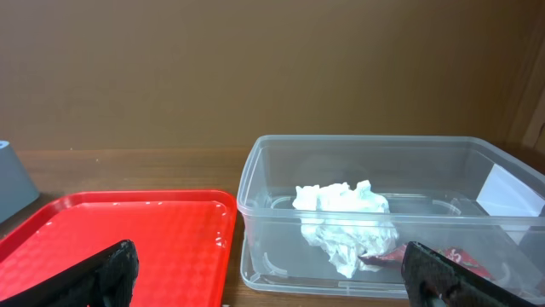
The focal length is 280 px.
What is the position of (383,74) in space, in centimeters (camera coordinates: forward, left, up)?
(55.3, -22.9, 15.7)

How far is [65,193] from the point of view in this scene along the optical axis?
0.48m

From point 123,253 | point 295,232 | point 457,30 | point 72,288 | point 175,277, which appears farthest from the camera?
point 457,30

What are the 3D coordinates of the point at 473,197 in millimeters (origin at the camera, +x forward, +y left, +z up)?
(385, -287, -63)

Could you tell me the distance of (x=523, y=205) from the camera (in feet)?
1.00

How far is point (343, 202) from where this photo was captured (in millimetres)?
372

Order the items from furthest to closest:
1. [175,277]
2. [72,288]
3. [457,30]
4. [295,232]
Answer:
[457,30], [175,277], [295,232], [72,288]

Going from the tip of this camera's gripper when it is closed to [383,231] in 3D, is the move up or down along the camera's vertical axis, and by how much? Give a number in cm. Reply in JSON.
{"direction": "down", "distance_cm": 3.9}

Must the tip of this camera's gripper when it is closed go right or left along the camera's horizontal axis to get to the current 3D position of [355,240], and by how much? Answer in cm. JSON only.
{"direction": "right", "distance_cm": 9.1}

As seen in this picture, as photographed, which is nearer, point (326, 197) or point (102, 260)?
point (102, 260)

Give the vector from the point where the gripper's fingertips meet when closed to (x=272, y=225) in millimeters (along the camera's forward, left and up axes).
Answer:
(168, -3, -34)

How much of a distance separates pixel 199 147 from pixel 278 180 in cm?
26.5

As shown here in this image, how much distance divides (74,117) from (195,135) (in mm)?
277

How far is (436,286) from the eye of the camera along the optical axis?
7.6 centimetres

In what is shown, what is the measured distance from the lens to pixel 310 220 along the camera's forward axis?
24.9 centimetres

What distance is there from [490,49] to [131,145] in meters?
0.78

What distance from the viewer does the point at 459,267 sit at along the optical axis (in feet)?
0.24

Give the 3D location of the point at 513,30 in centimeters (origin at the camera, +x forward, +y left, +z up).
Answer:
(50.5, -45.0, 22.6)

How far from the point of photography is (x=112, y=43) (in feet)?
1.80

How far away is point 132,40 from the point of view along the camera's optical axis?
54.4cm

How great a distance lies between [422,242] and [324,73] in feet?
1.28

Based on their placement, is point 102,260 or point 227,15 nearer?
point 102,260

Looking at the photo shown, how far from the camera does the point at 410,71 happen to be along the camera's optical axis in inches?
21.57

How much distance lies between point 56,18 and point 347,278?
67.6cm

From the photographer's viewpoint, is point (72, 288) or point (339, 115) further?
point (339, 115)

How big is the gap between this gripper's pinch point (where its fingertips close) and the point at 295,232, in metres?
0.18

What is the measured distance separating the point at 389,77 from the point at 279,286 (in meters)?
0.46
